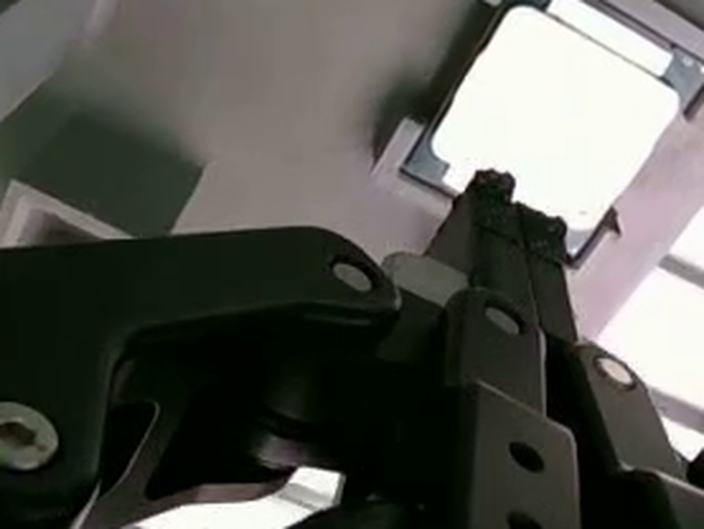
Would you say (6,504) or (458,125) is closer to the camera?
(6,504)

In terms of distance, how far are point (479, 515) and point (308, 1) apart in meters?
0.165

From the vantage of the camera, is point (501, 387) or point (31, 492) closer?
point (31, 492)

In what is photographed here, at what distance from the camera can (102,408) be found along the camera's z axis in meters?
0.080

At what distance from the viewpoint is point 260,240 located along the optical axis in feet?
0.370

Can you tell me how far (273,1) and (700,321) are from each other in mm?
136

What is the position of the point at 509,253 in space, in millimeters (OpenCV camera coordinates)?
(23, -2, 147)

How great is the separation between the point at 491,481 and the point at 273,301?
0.099 ft

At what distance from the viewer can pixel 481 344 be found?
111mm

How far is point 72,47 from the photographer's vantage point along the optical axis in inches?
8.70

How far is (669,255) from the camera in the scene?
0.253 m

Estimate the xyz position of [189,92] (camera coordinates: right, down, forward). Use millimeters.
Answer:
(-37, -39, 238)

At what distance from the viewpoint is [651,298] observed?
260mm

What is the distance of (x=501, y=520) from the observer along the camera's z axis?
0.081 meters

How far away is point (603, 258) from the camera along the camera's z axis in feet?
0.807

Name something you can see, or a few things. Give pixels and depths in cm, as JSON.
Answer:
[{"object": "cpu", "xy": [555, 118], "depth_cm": 21.5}]

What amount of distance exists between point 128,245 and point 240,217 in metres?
0.150

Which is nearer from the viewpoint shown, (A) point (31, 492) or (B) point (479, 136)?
(A) point (31, 492)
